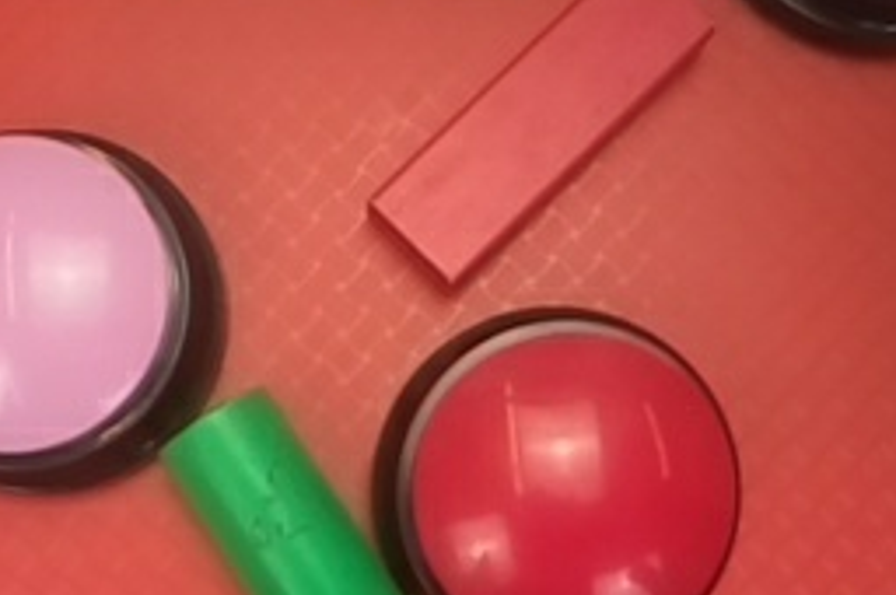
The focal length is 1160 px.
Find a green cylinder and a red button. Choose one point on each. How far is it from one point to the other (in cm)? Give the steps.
Green cylinder: at (281, 526), depth ≈ 26.0 cm
Red button: at (568, 488), depth ≈ 25.0 cm
Offset in the image plane ≈ 6.4 cm
Depth offset = 26.0 − 25.0 = 1.0 cm
Straight-line distance = √(offset in the image plane² + depth offset²) = √(6.4² + 1.0²) = 6.5 cm
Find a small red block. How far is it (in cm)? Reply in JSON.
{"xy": [540, 113], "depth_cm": 27.5}
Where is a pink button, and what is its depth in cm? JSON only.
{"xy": [22, 295], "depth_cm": 25.0}
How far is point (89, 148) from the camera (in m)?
0.255
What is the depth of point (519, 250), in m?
0.288
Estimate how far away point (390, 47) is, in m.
0.291
